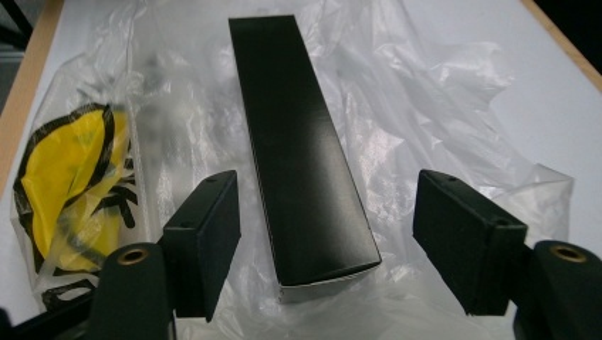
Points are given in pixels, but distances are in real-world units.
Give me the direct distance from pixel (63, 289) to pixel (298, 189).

My estimate is 105 mm.

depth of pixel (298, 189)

About 154 mm.

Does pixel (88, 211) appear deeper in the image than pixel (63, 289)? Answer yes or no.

Yes

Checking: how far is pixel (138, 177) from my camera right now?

Approximately 160 mm.

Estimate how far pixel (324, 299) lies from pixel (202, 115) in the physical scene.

About 149 mm, straight-line.

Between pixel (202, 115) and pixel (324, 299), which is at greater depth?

Pixel (202, 115), by depth.

